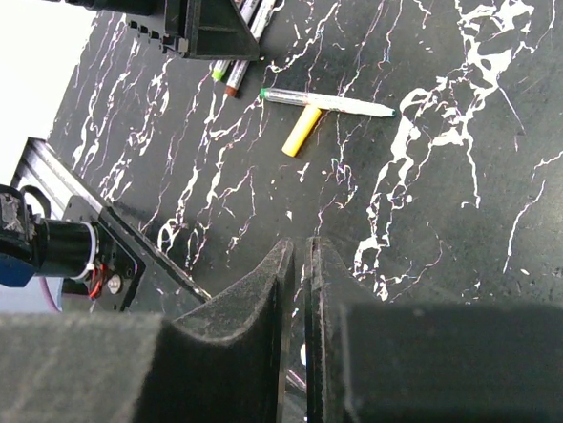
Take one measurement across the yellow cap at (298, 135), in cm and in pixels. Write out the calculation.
True size ≈ 4.2 cm
Endpoints: (287, 155), (315, 107)
Size in the image = √((315 - 287)² + (155 - 107)²) = 56 px
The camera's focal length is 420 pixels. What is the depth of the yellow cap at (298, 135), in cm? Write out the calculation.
Distance = focal length · true size / size in the image = 420 · 4.2 / 56 = 31.5 cm
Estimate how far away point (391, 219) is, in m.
0.268
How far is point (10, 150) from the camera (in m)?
0.641
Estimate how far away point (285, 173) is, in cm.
32.9
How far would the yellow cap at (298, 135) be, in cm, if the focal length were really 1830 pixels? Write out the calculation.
Distance = focal length · true size / size in the image = 1830 · 4.2 / 56 = 137.2 cm
